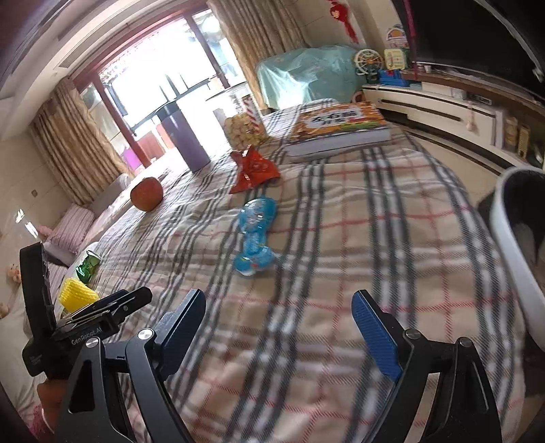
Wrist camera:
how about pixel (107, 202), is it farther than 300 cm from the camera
No.
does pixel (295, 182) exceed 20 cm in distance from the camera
Yes.
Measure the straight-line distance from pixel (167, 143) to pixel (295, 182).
373.0 cm.
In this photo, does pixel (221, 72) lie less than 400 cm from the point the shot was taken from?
Yes.
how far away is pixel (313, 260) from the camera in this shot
17.0 cm.
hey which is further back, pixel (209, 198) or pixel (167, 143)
Pixel (167, 143).
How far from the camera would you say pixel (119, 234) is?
44.9 cm.
